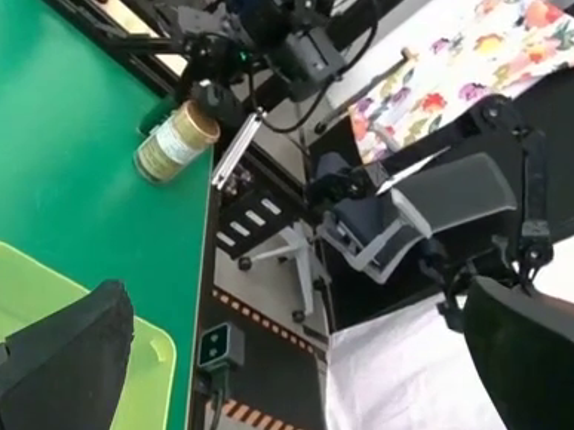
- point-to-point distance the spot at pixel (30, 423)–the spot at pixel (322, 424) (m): 2.3
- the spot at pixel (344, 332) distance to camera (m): 2.5
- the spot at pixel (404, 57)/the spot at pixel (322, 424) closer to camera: spot at pixel (322, 424)
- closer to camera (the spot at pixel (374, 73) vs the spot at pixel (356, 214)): spot at pixel (356, 214)
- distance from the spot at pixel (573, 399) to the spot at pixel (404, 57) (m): 3.9
